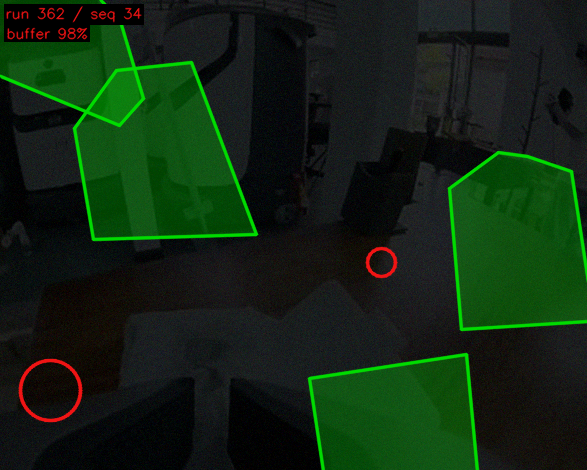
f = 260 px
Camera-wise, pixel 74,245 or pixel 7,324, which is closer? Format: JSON {"value": "pixel 7,324"}
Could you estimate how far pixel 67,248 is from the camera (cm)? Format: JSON {"value_cm": 94.4}
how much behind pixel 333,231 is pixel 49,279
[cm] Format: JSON {"value_cm": 31.7}
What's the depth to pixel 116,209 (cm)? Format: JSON {"value_cm": 129.7}
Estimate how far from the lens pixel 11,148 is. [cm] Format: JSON {"value_cm": 96.1}
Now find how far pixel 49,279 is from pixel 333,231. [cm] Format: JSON {"value_cm": 110.9}
